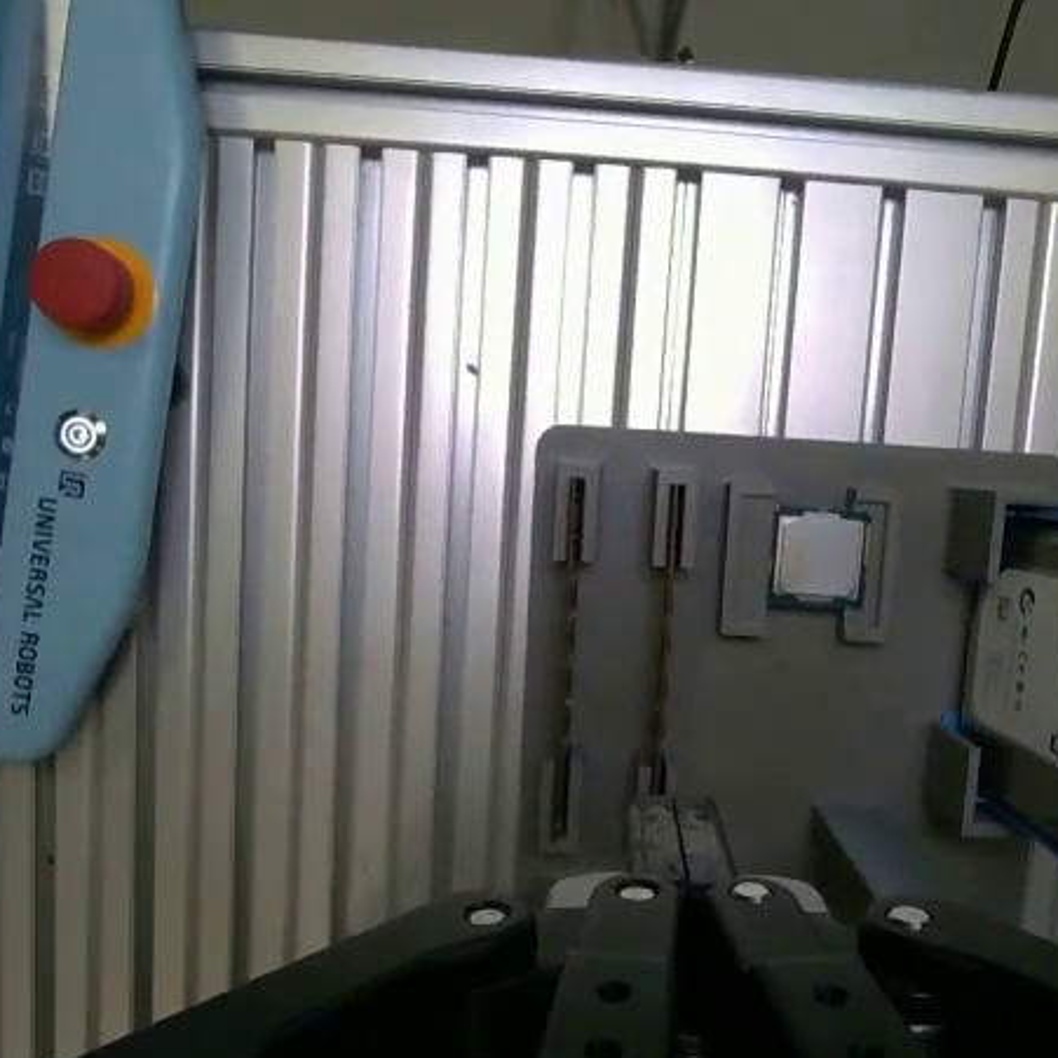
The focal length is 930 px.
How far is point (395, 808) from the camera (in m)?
0.37
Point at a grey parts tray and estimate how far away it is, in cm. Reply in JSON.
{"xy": [751, 618], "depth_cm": 35.1}
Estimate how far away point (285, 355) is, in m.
0.35
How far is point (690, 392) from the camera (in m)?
0.36
